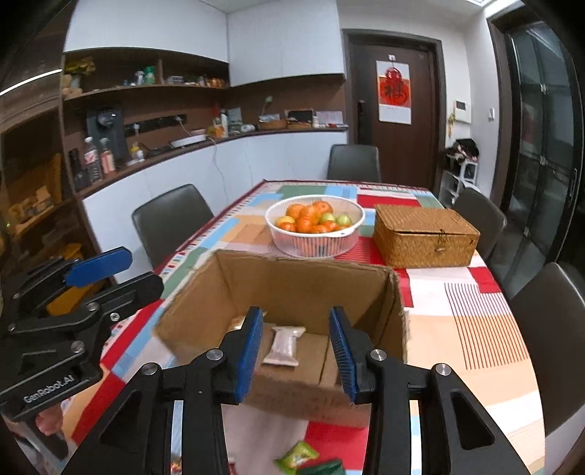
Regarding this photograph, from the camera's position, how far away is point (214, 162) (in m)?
1.460

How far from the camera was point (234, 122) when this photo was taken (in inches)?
80.50

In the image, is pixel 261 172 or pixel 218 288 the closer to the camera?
pixel 218 288

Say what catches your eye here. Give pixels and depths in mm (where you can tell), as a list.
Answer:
- open cardboard box [292,281]: 284 mm
- lidded wicker box [425,234]: 424 mm
- pale sachet [283,344]: 300 mm
- green snack packet [295,455]

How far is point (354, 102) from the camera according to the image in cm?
178.5

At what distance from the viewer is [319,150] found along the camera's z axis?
1778mm

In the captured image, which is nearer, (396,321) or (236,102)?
(396,321)

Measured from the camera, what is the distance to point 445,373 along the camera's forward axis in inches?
2.37

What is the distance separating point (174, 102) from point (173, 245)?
55.67 inches

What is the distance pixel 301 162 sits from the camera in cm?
186.6

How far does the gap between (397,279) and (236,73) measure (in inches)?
85.33

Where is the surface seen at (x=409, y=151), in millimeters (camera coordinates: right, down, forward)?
(1175, -1039, 1953)

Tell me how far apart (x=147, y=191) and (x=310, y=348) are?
110.4cm

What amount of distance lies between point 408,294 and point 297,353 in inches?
9.80

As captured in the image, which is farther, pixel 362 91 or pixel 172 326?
pixel 362 91

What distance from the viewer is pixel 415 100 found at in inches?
64.32

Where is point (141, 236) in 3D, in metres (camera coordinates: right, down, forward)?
(-0.585, -0.057, 0.711)

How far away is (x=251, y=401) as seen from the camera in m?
0.222
